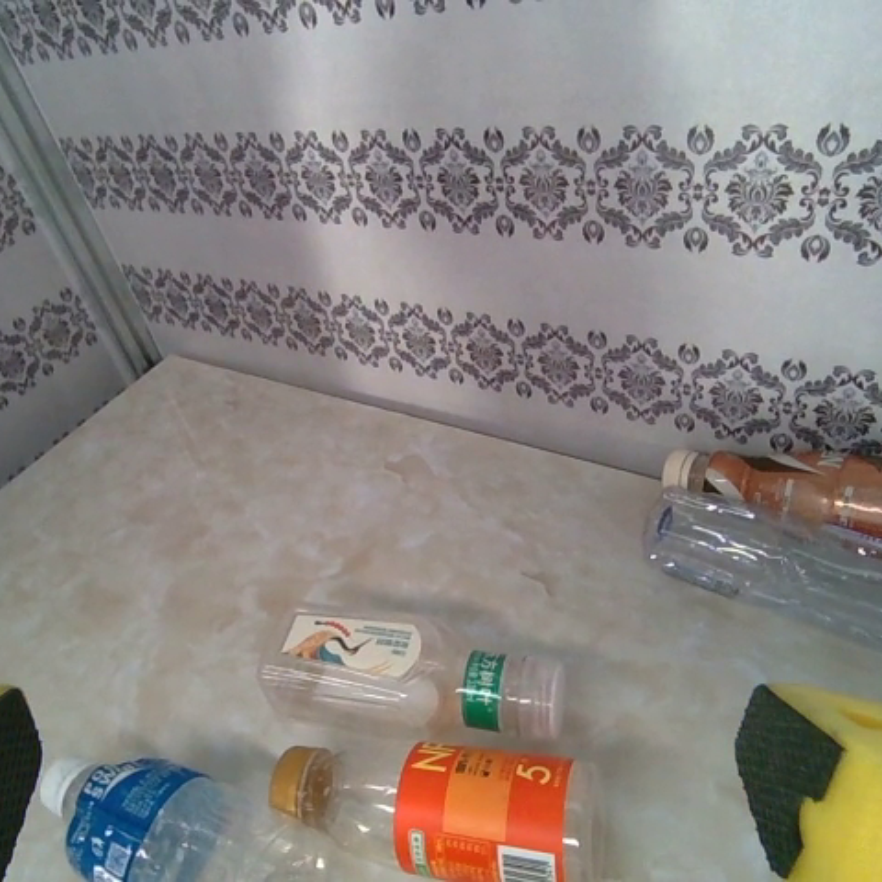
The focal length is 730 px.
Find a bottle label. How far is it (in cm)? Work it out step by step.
Position in the image: (478, 813)
Endpoints: (395, 808), (565, 819)
Size in pixels = √((565 − 395)² + (819 − 808)²) = 170 px
Actual size ≈ 7.6 cm
Distance from the camera = focal length × actual size ÷ size in pixels = 730 × 7.6 ÷ 170 = 32.6 cm
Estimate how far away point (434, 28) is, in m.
0.409
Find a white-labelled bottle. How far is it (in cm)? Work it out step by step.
Position in the image: (351, 669)
Endpoints: (261, 661), (562, 690)
Size in pixels = √((562 − 261)² + (690 − 661)²) = 302 px
Actual size ≈ 16.1 cm
Distance from the camera = focal length × actual size ÷ size in pixels = 730 × 16.1 ÷ 302 = 38.9 cm
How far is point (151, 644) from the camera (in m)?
0.500
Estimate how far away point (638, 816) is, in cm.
35.0
